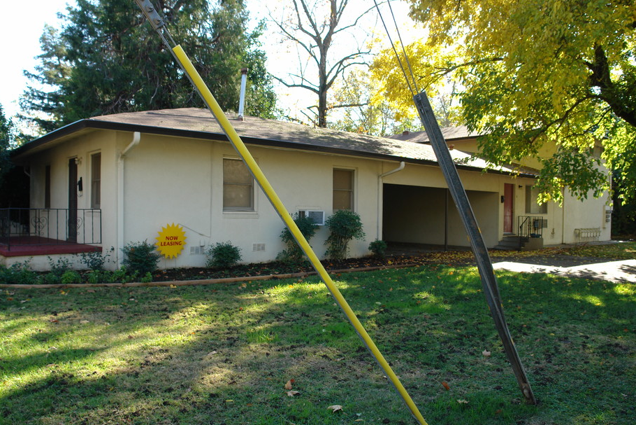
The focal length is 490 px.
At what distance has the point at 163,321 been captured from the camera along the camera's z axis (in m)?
6.22

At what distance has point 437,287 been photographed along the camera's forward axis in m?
9.02

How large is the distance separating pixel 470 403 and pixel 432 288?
199 inches

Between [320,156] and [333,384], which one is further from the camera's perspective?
[320,156]

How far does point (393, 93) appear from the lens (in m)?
15.9

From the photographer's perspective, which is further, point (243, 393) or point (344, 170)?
point (344, 170)

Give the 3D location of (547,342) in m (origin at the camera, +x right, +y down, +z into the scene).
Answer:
(2.61, 1.48, 5.67)

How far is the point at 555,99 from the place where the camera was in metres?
9.33

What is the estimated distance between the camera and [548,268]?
12193 millimetres

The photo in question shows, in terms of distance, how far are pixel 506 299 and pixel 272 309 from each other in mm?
3901

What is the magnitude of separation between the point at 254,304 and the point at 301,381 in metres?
3.15

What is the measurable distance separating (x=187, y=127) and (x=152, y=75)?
48.5ft

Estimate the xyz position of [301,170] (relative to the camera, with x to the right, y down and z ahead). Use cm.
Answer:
(-41, -103, 1212)

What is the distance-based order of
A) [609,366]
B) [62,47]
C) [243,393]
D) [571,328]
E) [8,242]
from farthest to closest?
1. [62,47]
2. [8,242]
3. [571,328]
4. [609,366]
5. [243,393]

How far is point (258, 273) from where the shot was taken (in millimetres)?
10186

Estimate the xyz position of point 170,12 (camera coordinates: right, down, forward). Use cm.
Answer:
(-698, -944, 2325)

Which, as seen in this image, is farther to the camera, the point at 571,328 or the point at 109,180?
the point at 109,180

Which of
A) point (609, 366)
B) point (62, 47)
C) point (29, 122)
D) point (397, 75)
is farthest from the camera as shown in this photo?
point (29, 122)

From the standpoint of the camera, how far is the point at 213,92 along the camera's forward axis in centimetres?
2328

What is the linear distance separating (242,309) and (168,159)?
4.40m

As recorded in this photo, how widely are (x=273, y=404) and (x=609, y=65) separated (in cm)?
1072

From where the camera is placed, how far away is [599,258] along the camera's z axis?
1507cm

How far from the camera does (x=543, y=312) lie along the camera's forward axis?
7.20m
